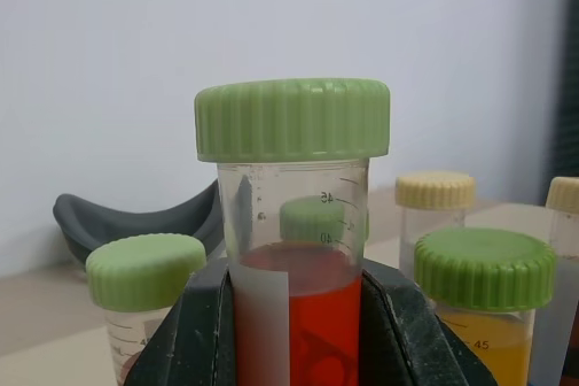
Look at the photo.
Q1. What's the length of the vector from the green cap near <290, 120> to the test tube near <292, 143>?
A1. 0.3 centimeters

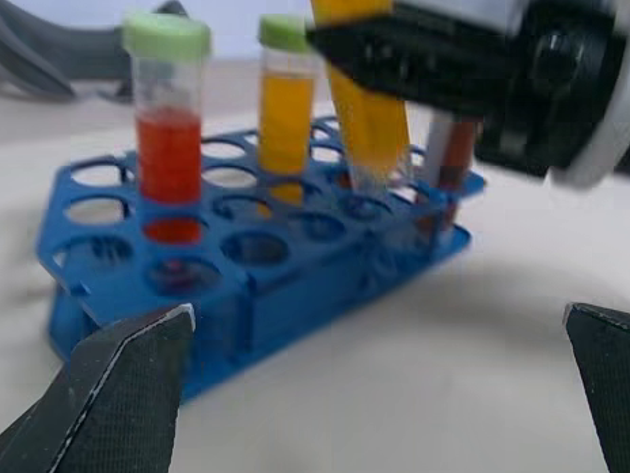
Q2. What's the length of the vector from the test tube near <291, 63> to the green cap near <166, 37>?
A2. 7.0 centimeters

